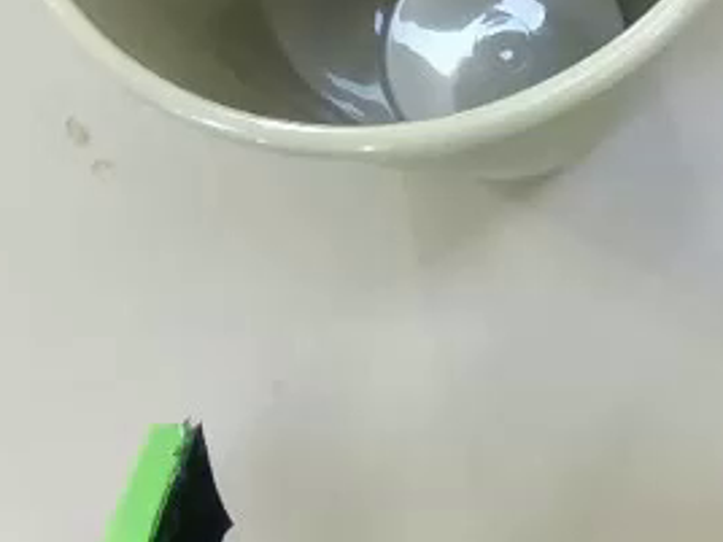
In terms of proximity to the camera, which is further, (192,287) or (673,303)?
(192,287)

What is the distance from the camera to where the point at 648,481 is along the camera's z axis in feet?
0.78

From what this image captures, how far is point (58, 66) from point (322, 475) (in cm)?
13.8

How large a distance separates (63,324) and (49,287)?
12mm

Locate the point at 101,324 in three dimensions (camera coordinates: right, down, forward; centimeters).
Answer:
(-7.3, 1.6, 26.9)

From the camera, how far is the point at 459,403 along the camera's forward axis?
0.809 feet

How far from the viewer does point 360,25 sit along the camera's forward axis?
0.728ft

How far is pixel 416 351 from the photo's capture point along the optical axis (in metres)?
0.25

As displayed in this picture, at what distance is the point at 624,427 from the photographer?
23.7 centimetres

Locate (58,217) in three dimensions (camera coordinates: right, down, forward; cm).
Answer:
(-8.7, -1.4, 27.2)

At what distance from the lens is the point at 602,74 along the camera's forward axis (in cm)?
8.4

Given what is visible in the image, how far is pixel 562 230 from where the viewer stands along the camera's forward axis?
240 millimetres

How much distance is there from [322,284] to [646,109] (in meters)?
0.09

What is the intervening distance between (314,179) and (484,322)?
5.8cm

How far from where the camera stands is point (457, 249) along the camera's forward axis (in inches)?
9.69

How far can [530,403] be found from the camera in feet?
0.80

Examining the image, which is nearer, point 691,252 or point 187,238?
point 691,252

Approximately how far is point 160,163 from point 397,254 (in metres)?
0.07

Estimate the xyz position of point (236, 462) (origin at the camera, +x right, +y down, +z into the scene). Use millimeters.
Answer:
(-34, 52, 261)

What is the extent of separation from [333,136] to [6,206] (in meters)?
0.21
